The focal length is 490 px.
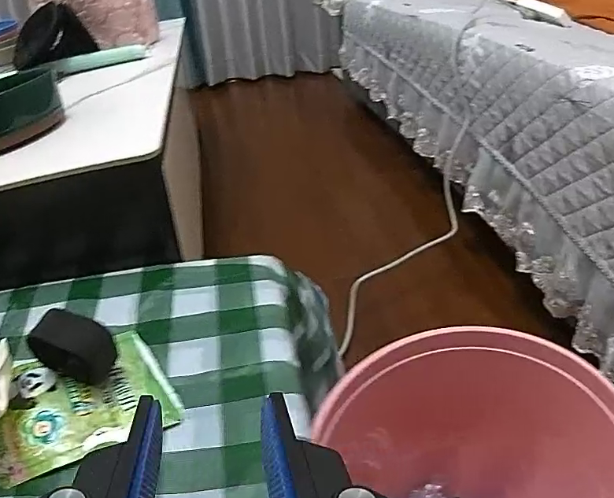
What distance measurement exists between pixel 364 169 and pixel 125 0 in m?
0.749

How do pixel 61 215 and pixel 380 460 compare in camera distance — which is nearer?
pixel 61 215

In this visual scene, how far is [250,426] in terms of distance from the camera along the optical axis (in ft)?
0.822

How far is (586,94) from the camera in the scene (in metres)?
0.535

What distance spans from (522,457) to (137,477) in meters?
0.390

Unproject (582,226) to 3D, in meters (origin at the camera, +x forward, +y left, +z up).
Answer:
(0.586, -0.381, 0.038)

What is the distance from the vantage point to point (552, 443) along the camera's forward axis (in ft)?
1.114

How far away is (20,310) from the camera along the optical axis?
0.336 meters

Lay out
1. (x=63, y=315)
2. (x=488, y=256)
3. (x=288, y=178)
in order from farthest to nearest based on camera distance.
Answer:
(x=288, y=178), (x=488, y=256), (x=63, y=315)

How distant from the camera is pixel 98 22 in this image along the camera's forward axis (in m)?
0.736

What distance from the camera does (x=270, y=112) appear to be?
1.736 m

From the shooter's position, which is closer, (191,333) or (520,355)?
(191,333)

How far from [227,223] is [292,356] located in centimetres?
81.7

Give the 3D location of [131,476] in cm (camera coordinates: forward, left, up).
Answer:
(7.5, 3.0, -4.0)

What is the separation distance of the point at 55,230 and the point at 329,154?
3.592ft

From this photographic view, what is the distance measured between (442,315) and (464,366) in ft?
1.466

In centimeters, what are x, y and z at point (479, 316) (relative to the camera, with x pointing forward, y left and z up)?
(78.4, -29.8, -10.8)

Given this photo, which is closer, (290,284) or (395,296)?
(290,284)

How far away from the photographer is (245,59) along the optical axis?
81.95 inches

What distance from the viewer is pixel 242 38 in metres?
2.021

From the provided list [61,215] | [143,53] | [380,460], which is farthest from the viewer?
[143,53]

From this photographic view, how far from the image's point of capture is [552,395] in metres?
0.337

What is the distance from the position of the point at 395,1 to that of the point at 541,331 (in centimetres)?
93.8
